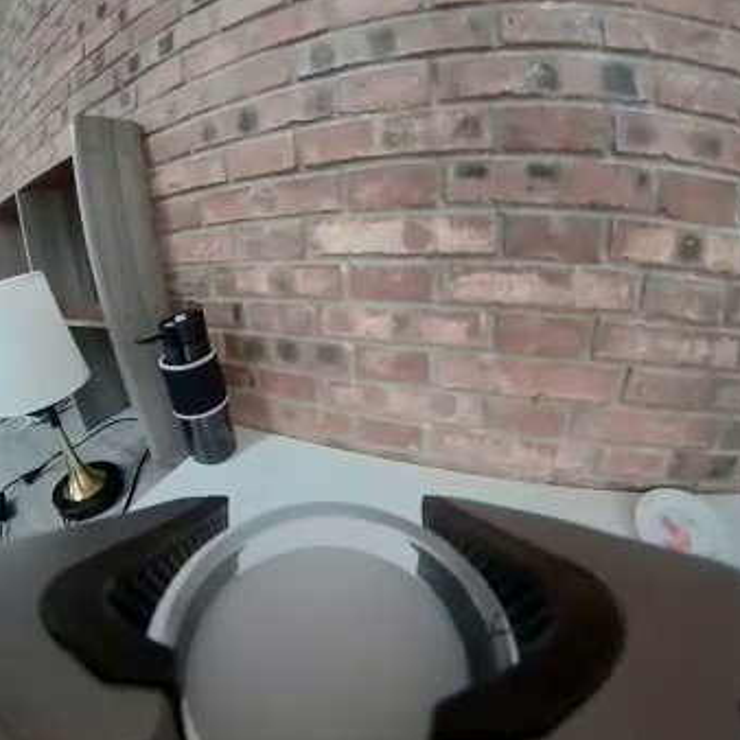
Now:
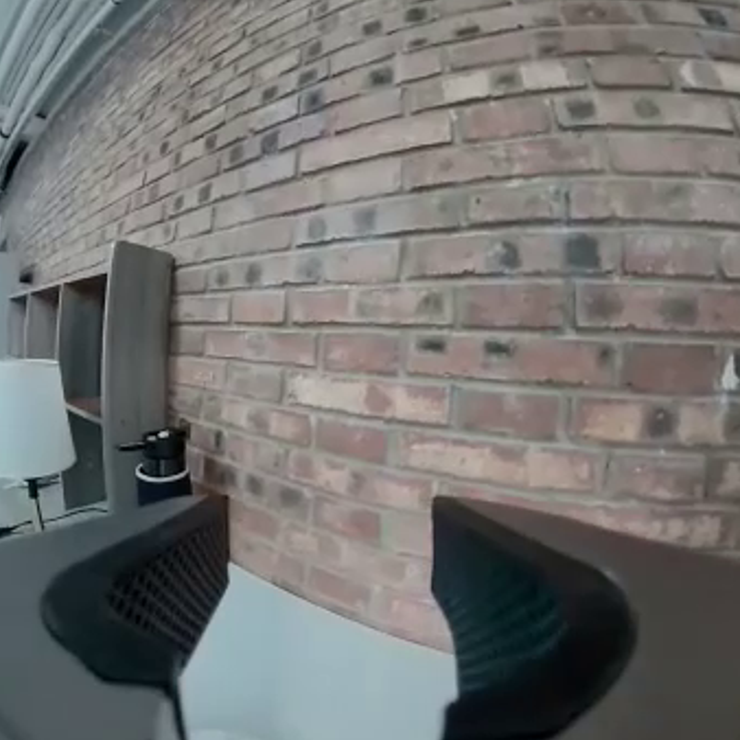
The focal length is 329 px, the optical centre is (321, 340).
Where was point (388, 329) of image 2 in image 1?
[422, 158]
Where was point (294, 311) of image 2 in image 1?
[306, 153]
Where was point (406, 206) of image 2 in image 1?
[429, 25]
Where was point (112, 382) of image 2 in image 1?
[107, 276]
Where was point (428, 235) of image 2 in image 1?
[458, 54]
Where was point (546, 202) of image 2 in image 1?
[581, 27]
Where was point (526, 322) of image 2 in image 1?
[568, 145]
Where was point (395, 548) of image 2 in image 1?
[445, 384]
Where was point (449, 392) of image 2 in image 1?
[494, 219]
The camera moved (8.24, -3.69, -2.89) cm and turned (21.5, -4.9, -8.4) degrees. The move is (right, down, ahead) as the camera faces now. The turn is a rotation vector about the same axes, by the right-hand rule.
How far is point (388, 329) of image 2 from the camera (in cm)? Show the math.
Same point in image 1: (422, 158)
Lens distortion: too large to triangulate
Depth by eye: about 40.9 cm
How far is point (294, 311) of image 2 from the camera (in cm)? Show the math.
Same point in image 1: (306, 153)
Lens distortion: too large to triangulate
Depth by eye: about 48.0 cm
